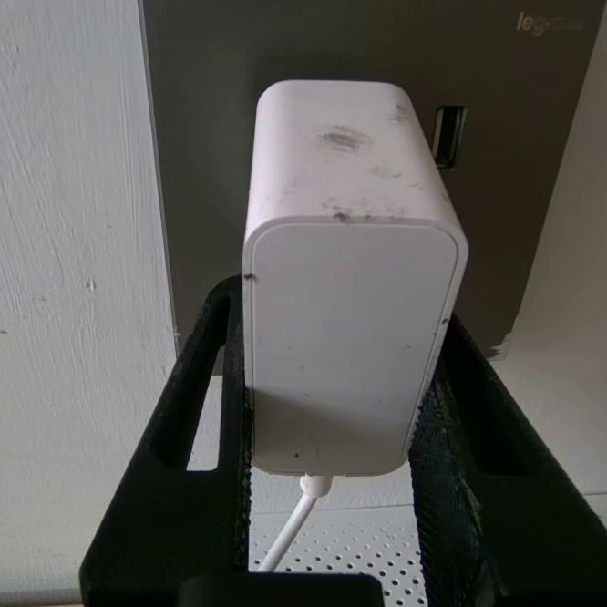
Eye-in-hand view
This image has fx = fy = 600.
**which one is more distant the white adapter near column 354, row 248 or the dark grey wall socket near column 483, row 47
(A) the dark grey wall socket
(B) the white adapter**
A

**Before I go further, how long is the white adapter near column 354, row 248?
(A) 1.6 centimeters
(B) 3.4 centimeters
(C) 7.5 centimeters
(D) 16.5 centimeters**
C

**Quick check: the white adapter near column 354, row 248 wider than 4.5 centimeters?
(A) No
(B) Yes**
A

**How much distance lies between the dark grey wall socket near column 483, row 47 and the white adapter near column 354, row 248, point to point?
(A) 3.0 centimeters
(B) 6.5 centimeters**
B

